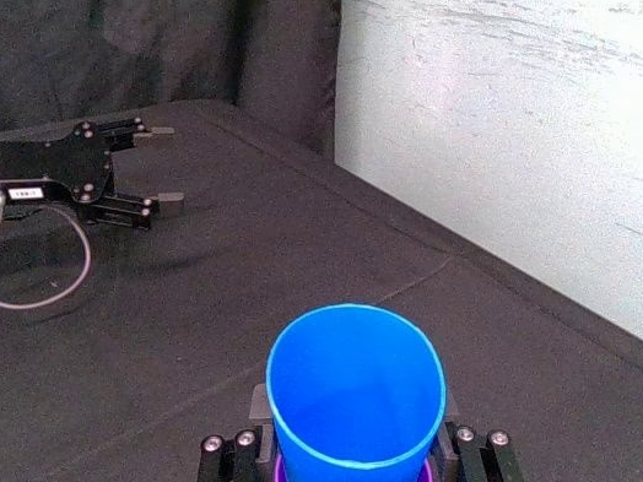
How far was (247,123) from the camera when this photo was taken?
2.467 feet

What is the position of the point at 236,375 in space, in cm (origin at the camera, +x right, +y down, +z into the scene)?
(-6.0, 9.5, 33.6)

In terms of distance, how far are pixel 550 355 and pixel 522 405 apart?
0.060 metres

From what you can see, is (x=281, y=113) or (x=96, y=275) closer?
(x=96, y=275)

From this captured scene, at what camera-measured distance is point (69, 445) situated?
0.286 meters

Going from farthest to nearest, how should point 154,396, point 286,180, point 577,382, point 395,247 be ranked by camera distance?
point 286,180 > point 395,247 > point 577,382 > point 154,396

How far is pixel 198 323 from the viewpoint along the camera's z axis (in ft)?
1.244

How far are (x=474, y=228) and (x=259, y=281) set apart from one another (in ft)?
1.687

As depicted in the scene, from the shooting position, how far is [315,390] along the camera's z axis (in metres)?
0.186

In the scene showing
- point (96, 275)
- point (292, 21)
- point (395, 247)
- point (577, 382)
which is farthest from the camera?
point (292, 21)

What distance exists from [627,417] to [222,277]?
0.324 m

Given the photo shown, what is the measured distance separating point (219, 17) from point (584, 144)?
1.925 feet

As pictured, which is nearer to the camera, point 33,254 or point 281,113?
point 33,254

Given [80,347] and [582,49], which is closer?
[80,347]

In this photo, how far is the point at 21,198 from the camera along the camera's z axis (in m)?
0.349

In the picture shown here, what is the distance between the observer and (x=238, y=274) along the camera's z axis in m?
0.435

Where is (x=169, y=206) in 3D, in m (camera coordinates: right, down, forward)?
(-0.114, -0.026, 0.365)

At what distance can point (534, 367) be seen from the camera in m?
0.351

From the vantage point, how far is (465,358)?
1.168 feet

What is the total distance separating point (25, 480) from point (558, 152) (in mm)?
681

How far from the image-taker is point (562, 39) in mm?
613

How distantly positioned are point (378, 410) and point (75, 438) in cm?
21.0

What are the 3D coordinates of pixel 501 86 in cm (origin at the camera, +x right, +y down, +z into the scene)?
(26.0, -22.4, 70.5)
